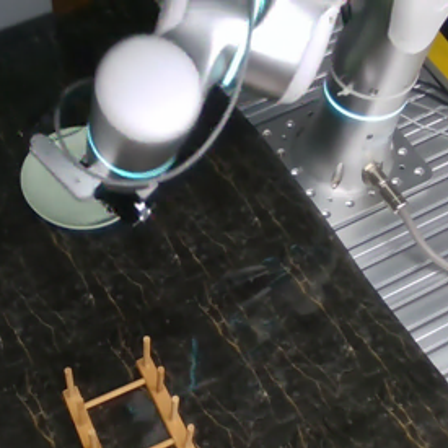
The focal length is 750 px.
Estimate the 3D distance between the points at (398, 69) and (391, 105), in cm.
7.2
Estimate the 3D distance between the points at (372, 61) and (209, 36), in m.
0.38
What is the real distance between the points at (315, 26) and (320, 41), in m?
0.01
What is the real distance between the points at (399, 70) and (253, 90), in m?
0.34
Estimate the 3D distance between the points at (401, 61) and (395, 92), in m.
0.06
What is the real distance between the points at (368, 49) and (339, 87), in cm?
8.8
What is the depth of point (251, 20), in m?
0.71
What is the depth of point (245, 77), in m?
0.74
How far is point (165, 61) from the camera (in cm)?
63.4
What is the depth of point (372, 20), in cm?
94.6
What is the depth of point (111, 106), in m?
0.63
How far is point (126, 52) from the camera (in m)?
0.63
